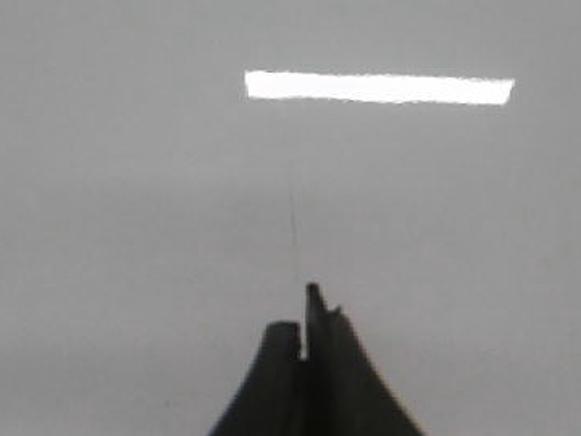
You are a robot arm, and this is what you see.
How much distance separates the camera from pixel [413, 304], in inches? Somewhere near 11.2 inches.
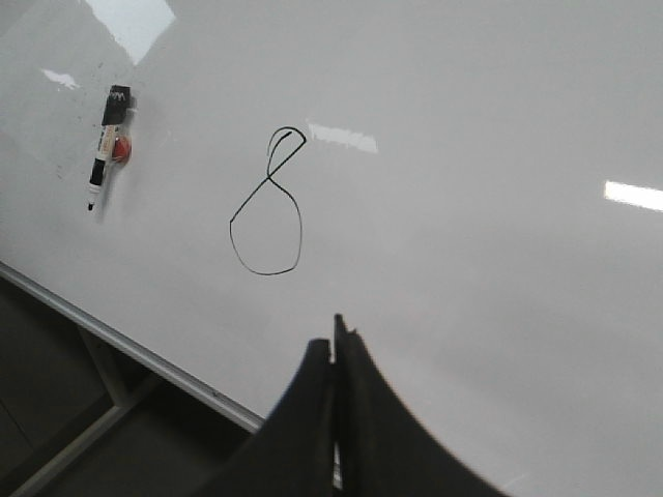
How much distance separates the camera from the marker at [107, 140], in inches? Somewhere near 21.7 inches.
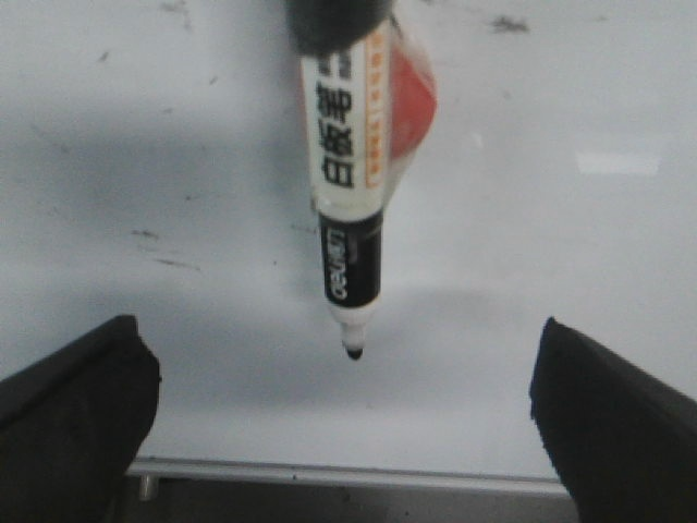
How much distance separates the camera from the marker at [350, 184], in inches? Somewhere near 4.1 inches.
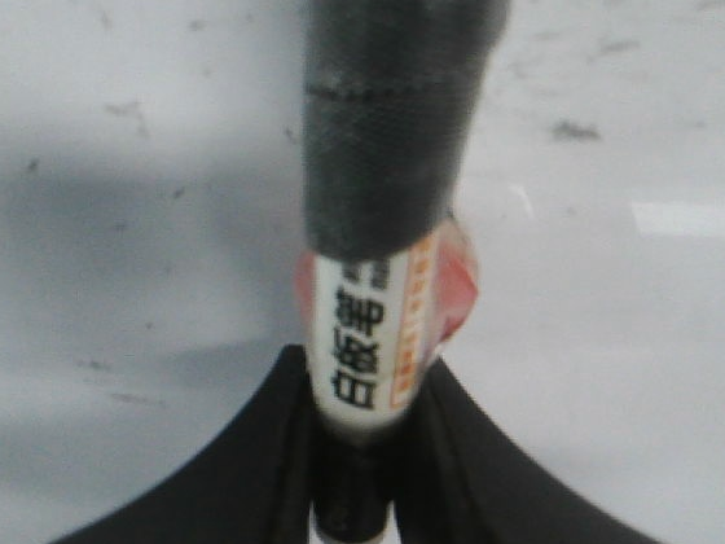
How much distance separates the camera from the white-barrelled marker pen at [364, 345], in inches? Somewhere near 3.3 inches.
